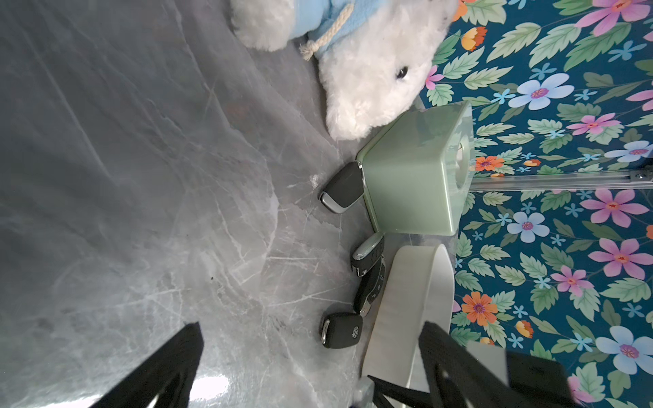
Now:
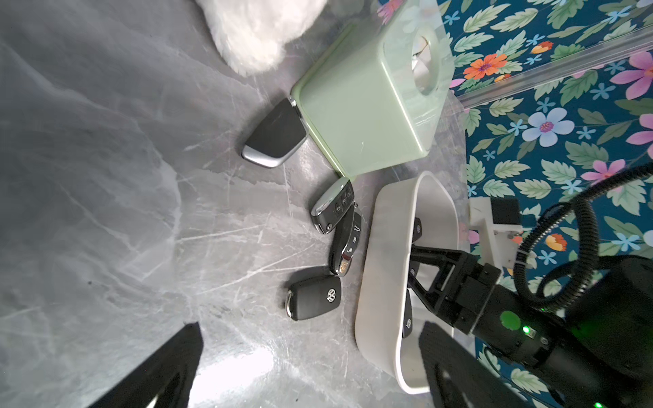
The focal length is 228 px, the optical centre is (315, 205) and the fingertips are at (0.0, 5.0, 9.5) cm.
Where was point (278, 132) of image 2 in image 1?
[348, 187]
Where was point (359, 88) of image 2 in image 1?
[417, 173]
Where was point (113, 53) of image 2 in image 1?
[266, 108]
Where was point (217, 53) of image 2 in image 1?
[323, 121]
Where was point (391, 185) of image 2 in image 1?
[408, 247]
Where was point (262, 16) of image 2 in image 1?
[369, 110]
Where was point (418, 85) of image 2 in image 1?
[456, 181]
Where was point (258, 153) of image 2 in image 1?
[332, 200]
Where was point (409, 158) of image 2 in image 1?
[440, 234]
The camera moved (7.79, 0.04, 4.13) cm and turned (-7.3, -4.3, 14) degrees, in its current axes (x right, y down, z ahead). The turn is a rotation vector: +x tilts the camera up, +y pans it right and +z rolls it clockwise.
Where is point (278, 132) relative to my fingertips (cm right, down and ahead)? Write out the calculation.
Same point in image 1: (348, 187)
Lens distortion: small
Corrected for the turn = (348, 187) rotated by (7.3, 4.3, -14) degrees = (357, 147)
Disparity in x = 357 - 278 = 79 px
Pixels from centre = 357 - 315 = 42 px
Depth = (focal length * move right - pixels from centre * move ahead) / disparity = (228 * 7.79 - 42 * 4.13) / 79 = (1776.12 - 173.46) / 79 = 1602.66 / 79 = 20.3 cm
Right of the camera ~ -3.3 cm
Down from the camera ~ -6.1 cm
From the fingertips = (right, down, depth) - fingertips = (-3.3, -6.1, 20.3) - (0.0, 5.0, 9.5) = (-3.3, -11.1, 10.8) cm
Between the fingers? no
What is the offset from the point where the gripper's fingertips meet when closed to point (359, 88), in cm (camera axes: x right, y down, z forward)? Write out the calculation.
Same point in image 1: (417, 173)
Lens distortion: small
Corrected for the turn = (417, 173) rotated by (7.3, 4.3, -14) degrees = (427, 113)
Disparity in x = 427 - 359 = 68 px
Pixels from centre = 427 - 315 = 112 px
Depth = (focal length * move right - pixels from centre * move ahead) / disparity = (228 * 7.79 - 112 * 4.13) / 68 = (1776.12 - 462.56) / 68 = 1313.56 / 68 = 19.3 cm
Right of the camera ~ 3.7 cm
Down from the camera ~ -9.3 cm
From the fingertips = (right, down, depth) - fingertips = (3.7, -9.3, 19.3) - (0.0, 5.0, 9.5) = (3.7, -14.3, 9.8) cm
Between the fingers? no
